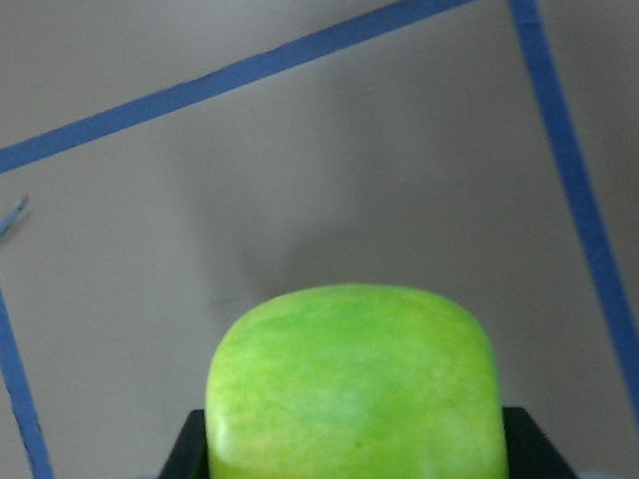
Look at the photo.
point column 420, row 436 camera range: 0.13 metres.
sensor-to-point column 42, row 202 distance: 0.22 metres.
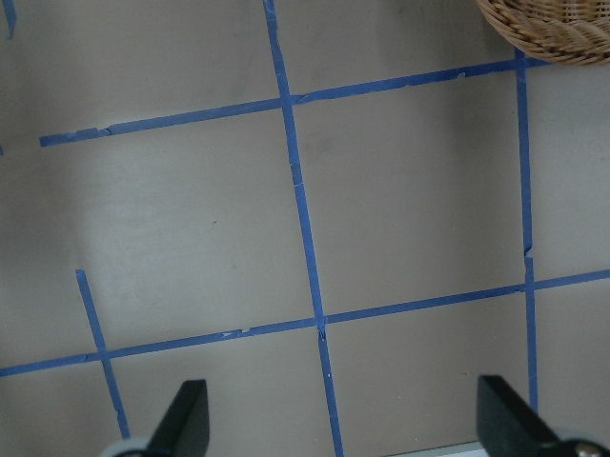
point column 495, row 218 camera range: 0.47 metres.
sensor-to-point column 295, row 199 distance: 0.46 metres.
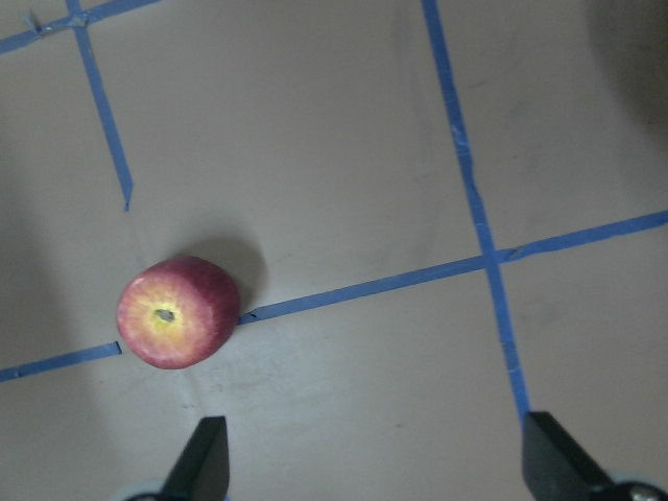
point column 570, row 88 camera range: 0.32 metres.
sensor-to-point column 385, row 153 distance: 0.33 metres.
